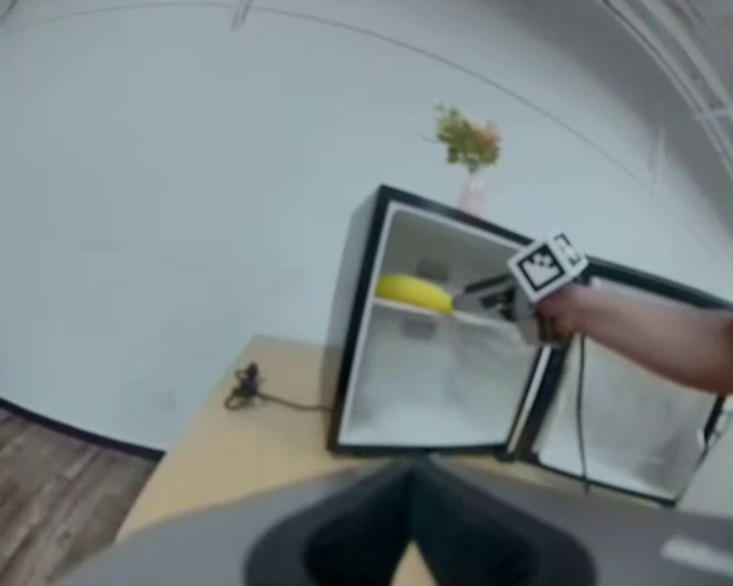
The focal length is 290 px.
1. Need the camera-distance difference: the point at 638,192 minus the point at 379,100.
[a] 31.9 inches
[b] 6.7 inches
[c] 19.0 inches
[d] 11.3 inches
d
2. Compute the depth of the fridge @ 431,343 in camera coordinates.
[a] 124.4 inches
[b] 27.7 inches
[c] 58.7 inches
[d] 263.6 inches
b
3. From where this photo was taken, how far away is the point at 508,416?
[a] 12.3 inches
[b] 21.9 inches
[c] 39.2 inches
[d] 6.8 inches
b
